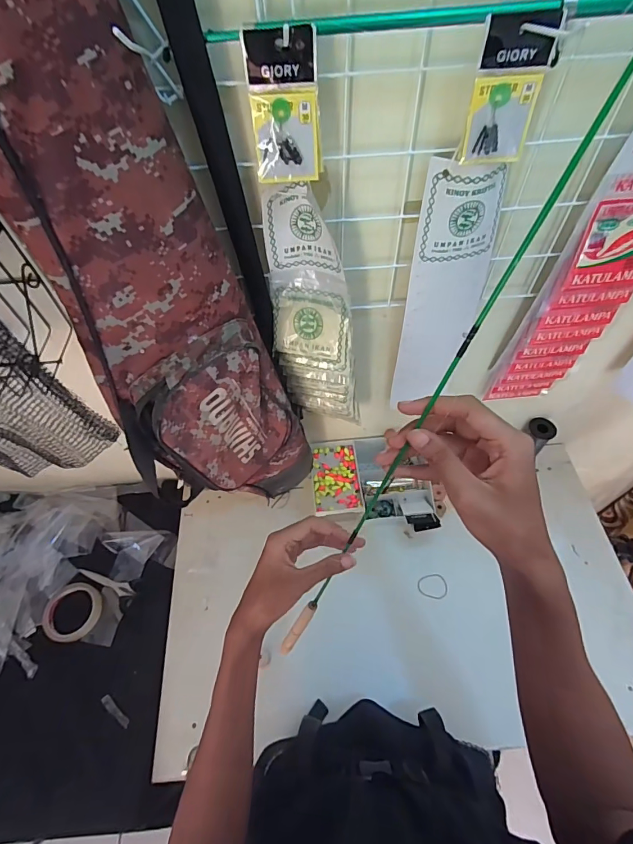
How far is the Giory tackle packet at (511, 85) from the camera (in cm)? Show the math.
Opposite edges: (530, 10), (495, 162)
True size ≈ 12.2 cm
Size in the image = √((530 − 495)² + (162 − 10)²) = 156 px
Focal length ≈ 410 px
Depth = focal length × true size / size in the image = 410 × 12.2 / 156 = 32.1 cm
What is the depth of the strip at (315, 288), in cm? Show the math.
Opposite edges: (298, 183), (321, 413)
True size ≈ 28.8 cm
Size in the image = √((321 − 298)² + (413 − 183)²) = 231 px
Depth = focal length × true size / size in the image = 410 × 28.8 / 231 = 51.1 cm
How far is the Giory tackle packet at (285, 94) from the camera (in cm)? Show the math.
Opposite edges: (277, 26), (286, 184)
True size ≈ 12.5 cm
Size in the image = √((286 − 277)² + (184 − 26)²) = 158 px
Depth = focal length × true size / size in the image = 410 × 12.5 / 158 = 32.4 cm
